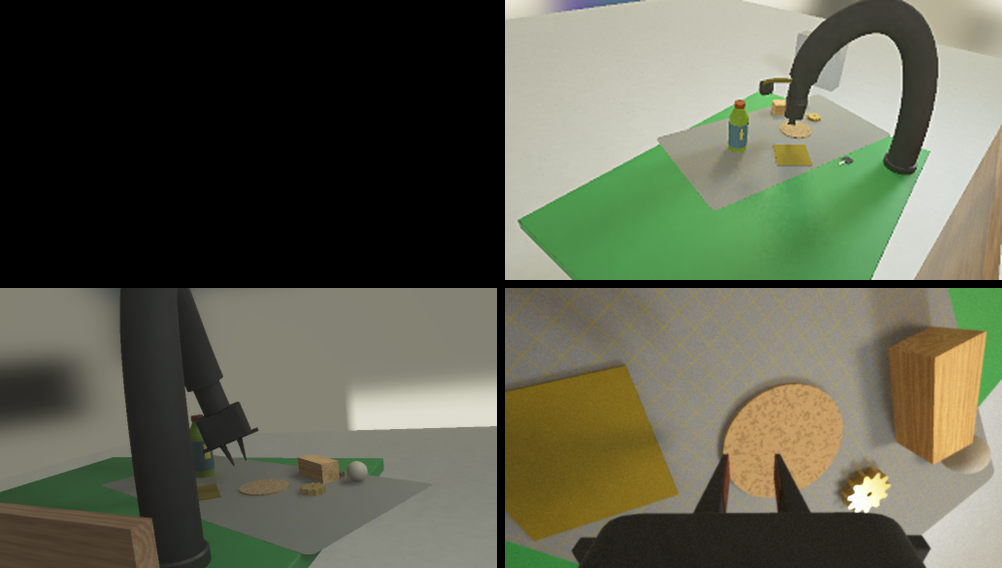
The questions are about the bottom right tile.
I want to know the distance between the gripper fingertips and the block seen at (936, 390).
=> 13.8 cm
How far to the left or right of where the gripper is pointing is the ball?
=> 19.8 cm to the right
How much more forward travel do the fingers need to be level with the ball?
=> 7.5 cm
